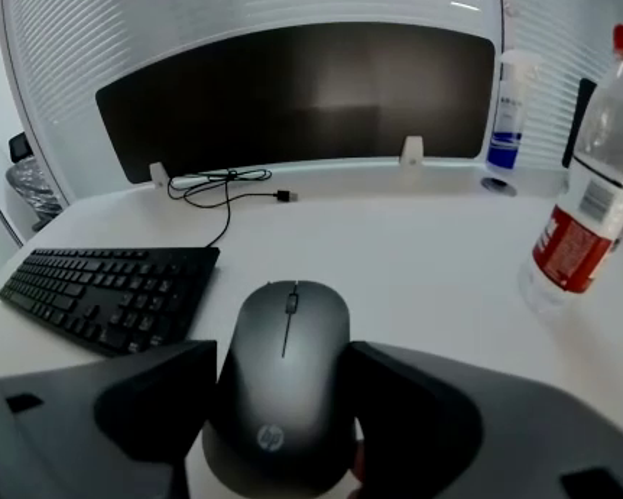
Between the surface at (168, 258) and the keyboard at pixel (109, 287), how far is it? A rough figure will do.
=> Roughly 0.07 m
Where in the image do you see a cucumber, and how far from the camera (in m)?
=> I don't see the cucumber anywhere in the frame.
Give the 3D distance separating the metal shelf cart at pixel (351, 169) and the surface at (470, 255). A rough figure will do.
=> The camera can't see the metal shelf cart from here.
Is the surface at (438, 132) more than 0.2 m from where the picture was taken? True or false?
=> True
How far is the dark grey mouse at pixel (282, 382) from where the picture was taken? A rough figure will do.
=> Roughly 0.08 m
